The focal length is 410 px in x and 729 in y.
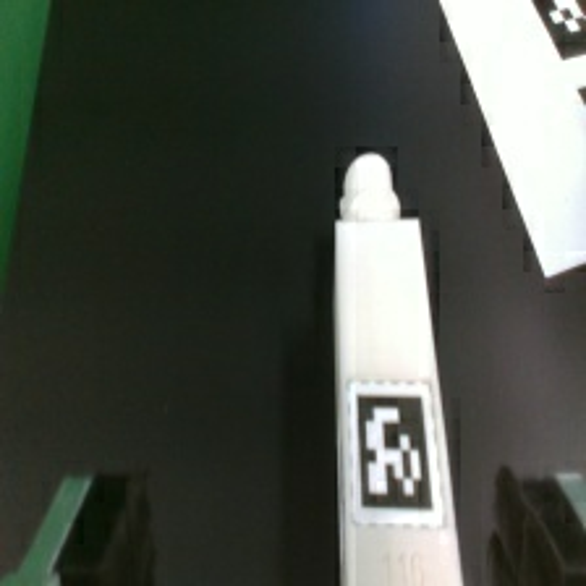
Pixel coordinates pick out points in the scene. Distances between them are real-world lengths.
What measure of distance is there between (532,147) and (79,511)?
209mm

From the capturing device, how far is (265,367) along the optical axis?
16.7cm

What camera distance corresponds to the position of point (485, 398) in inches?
6.23

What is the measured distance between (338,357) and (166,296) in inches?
3.38

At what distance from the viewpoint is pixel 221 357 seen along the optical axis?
0.17 m

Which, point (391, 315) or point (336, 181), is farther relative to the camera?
point (336, 181)

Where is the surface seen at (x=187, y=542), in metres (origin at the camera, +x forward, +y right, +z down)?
(0.145, -0.038, 0.050)

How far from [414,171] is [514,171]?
0.152 feet

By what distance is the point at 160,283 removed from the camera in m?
0.18

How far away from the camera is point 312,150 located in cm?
20.9

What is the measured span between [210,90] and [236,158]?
0.04 meters

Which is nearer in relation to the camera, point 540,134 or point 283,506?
point 283,506

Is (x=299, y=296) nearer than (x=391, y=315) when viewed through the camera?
No

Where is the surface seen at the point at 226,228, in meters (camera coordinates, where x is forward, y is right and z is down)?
(0.193, -0.033, -0.016)

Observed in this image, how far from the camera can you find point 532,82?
0.22 m

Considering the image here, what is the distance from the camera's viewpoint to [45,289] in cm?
18.6

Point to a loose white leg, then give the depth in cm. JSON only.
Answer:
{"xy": [388, 354], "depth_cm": 13.2}

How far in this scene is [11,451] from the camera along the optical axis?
0.523 ft
